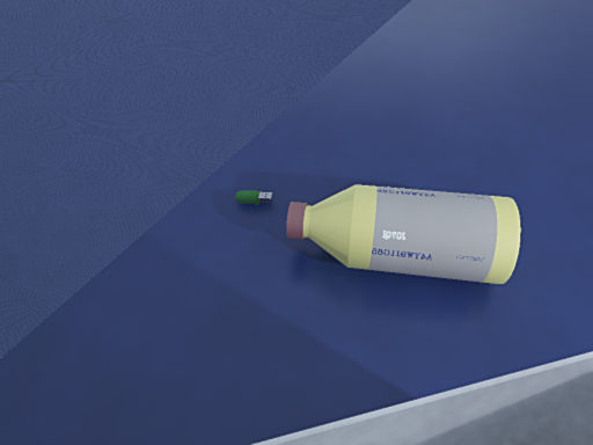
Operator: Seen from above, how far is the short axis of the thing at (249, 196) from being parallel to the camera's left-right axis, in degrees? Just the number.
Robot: 82
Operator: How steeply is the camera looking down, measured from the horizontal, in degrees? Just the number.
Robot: 49
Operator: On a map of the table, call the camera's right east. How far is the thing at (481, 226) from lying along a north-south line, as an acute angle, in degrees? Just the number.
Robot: 78
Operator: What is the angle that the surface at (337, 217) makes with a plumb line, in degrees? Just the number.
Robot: 49
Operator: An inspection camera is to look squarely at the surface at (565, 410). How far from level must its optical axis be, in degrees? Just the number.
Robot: 0
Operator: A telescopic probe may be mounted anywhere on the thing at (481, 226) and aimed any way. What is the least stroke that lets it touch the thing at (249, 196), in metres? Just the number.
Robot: 0.044
